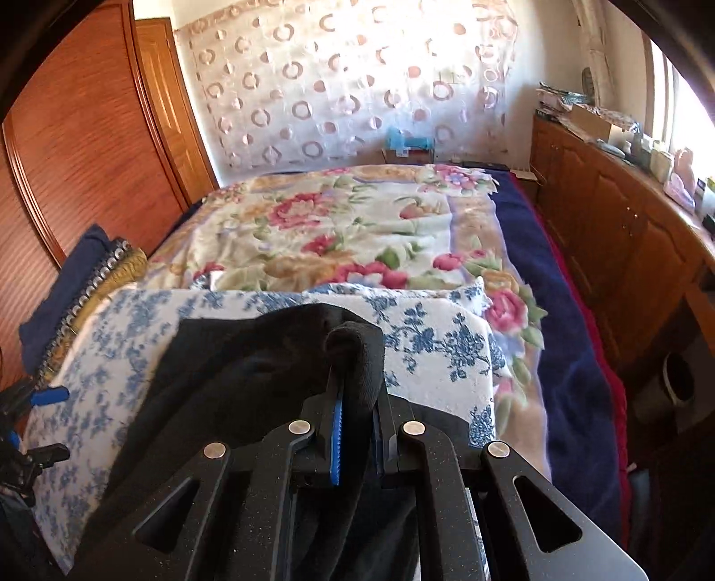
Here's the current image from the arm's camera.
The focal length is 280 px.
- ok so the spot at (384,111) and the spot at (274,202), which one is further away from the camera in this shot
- the spot at (384,111)
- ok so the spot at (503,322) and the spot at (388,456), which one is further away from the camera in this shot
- the spot at (503,322)
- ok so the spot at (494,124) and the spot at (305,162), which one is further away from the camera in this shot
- the spot at (305,162)
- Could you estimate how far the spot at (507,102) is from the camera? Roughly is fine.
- 120 centimeters
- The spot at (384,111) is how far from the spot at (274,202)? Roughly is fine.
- 107 centimeters
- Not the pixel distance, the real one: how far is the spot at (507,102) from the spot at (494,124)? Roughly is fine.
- 20 centimeters
